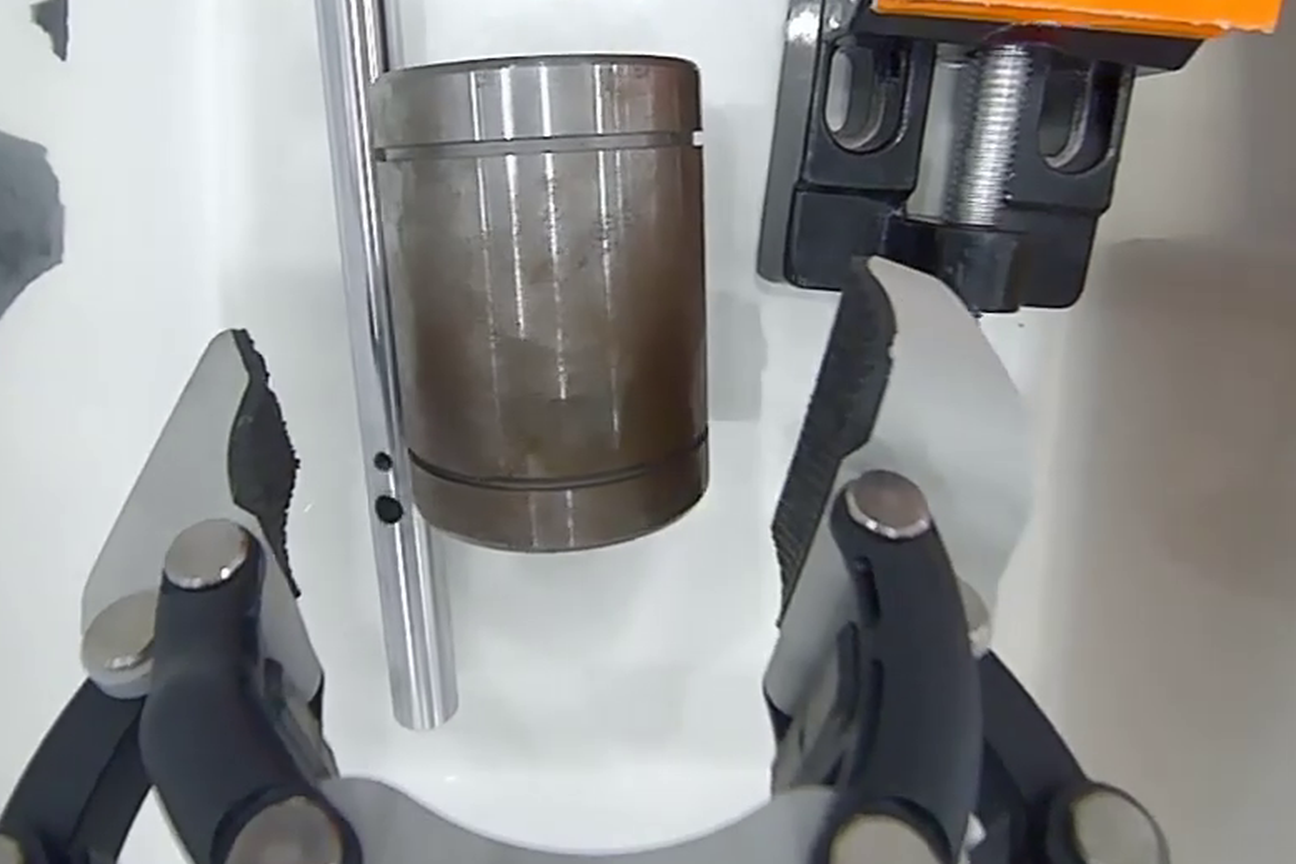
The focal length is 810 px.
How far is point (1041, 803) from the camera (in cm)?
7.2
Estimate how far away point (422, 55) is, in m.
0.152
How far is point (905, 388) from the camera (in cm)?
9.3
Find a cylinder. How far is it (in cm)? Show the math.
Location: (542, 187)
Edges: (533, 58), (557, 548)
Size in the image = √((557 - 533)² + (548 - 58)²) = 491 px
Physical size ≈ 7.3 cm
Depth = focal length · physical size / size in the image = 810 · 7.3 / 491 = 12.0 cm
